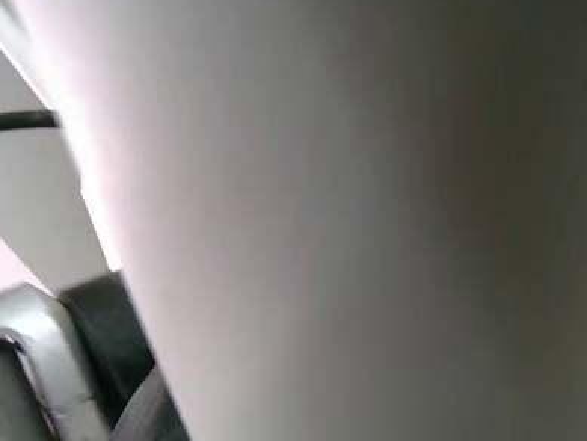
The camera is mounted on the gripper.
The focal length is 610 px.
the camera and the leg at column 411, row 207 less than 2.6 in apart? yes
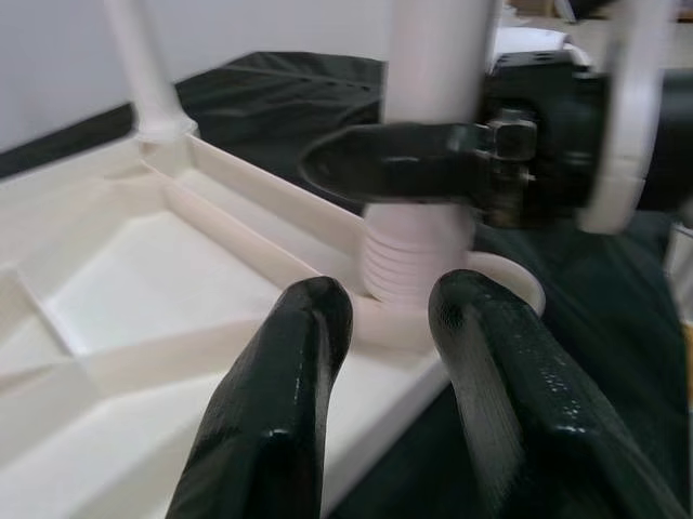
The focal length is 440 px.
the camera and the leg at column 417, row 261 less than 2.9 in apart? no
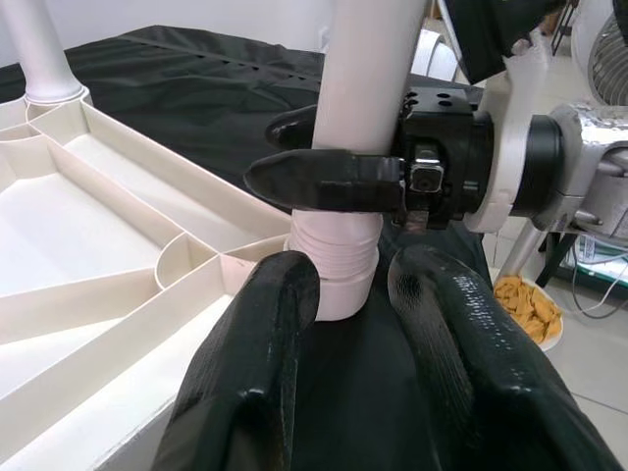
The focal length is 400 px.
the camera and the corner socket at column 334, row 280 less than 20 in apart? yes
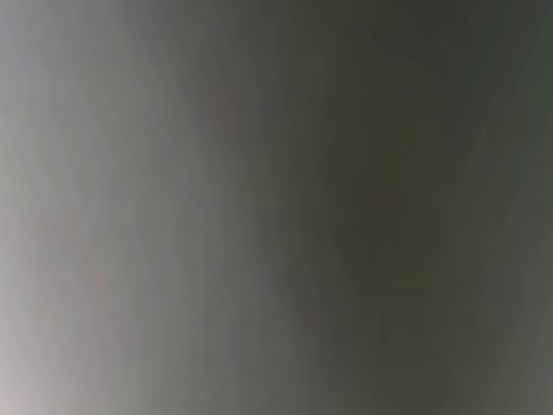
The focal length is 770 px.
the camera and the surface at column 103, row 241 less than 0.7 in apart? no
